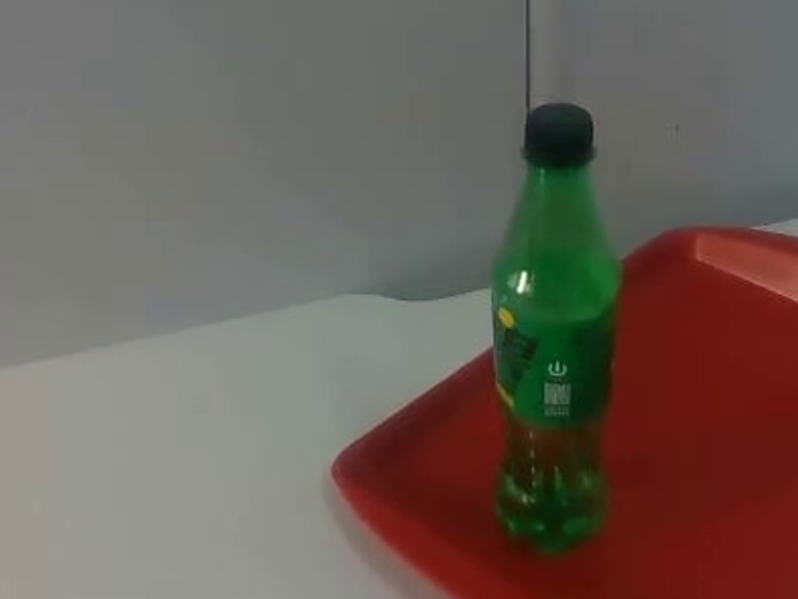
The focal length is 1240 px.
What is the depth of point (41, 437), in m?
0.732
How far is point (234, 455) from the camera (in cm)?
71.8
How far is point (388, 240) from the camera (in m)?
0.832
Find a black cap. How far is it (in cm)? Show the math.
Position in the image: (559, 128)
Endpoints: (524, 135), (591, 135)
Size in pixels = 591 - 524 = 67 px
Physical size ≈ 2.8 cm
Distance from the camera = focal length × physical size / size in pixels = 1240 × 2.8 / 67 = 51.8 cm
